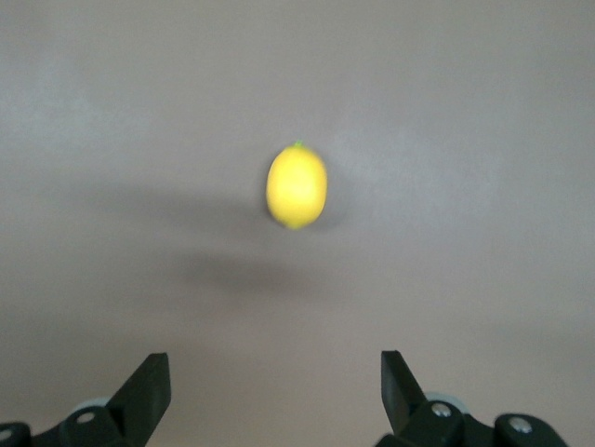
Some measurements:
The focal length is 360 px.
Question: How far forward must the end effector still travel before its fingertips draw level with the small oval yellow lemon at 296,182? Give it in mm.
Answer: 192

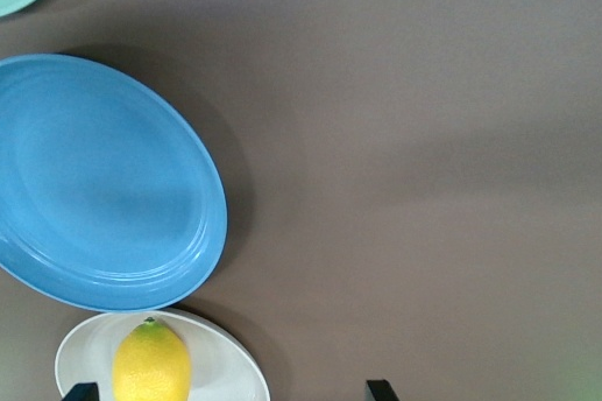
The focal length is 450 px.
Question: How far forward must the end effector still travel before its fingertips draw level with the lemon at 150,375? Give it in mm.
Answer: 181

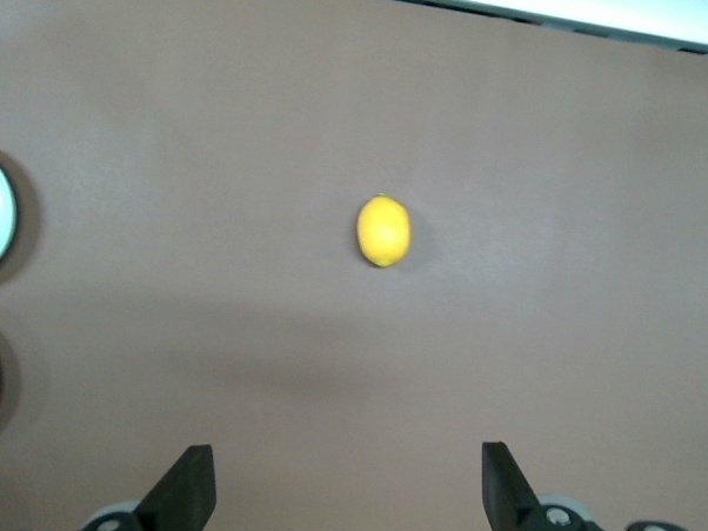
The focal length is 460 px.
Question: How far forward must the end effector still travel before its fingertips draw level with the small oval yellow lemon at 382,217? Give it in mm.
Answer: 385

